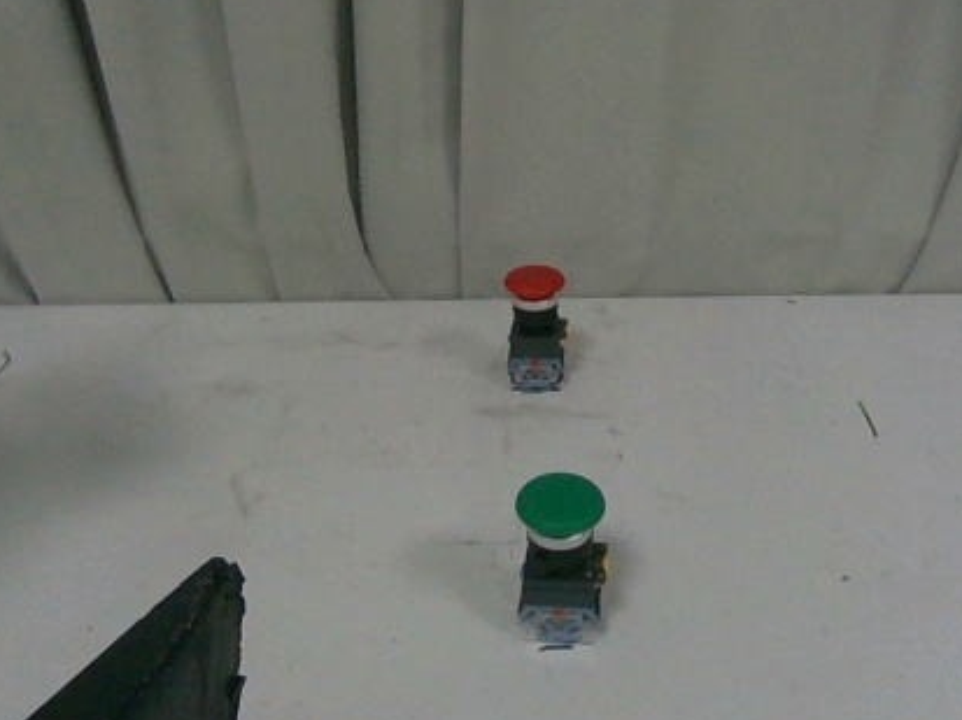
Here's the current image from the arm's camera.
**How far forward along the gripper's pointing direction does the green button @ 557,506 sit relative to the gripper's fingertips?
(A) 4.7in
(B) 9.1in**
(B)

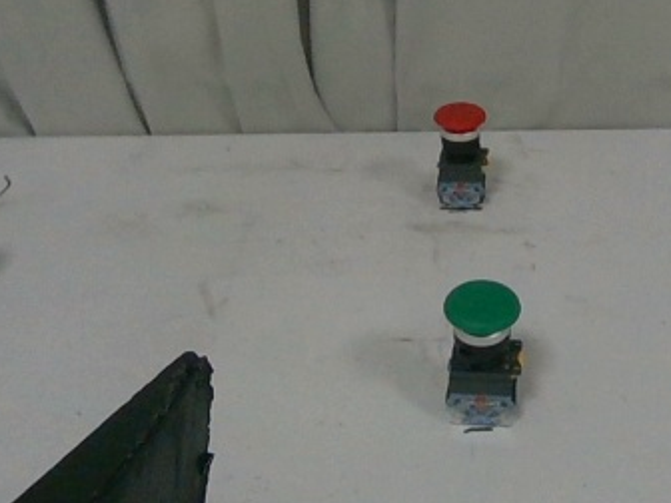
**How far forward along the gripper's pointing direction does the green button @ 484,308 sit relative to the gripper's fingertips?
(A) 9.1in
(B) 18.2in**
(A)

